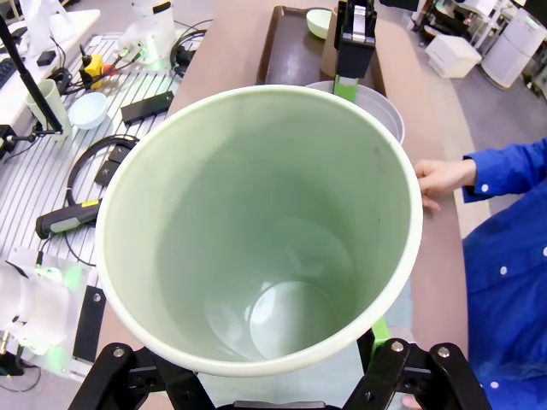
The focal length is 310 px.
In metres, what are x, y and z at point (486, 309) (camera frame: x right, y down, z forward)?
(0.354, 0.165, 0.422)

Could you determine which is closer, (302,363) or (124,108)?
(302,363)

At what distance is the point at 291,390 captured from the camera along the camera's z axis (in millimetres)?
376

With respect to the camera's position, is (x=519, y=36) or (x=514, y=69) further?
(x=514, y=69)

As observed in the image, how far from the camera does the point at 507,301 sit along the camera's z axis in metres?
0.382

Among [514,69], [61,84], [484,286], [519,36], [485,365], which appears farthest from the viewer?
[514,69]

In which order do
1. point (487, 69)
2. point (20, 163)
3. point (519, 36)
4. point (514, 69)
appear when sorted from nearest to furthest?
point (20, 163) → point (519, 36) → point (514, 69) → point (487, 69)

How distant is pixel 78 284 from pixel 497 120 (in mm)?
2933

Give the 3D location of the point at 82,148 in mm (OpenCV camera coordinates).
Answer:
(-495, -162, 669)

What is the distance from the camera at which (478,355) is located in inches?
16.01

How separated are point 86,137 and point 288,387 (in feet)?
2.413

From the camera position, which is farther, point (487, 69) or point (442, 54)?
point (487, 69)

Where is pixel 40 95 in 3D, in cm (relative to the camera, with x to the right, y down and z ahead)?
(-49.6, -24.5, 48.1)

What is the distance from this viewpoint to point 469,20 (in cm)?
202.9

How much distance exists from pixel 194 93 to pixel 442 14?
2636mm

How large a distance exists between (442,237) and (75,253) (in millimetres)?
737

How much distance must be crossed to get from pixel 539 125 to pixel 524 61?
71.4cm

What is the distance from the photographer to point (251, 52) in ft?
2.219

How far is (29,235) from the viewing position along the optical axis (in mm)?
556

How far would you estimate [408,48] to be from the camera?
79.3 centimetres

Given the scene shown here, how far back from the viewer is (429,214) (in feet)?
1.758

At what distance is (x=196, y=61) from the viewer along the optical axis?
2.105ft

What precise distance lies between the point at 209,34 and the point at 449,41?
226.5 centimetres
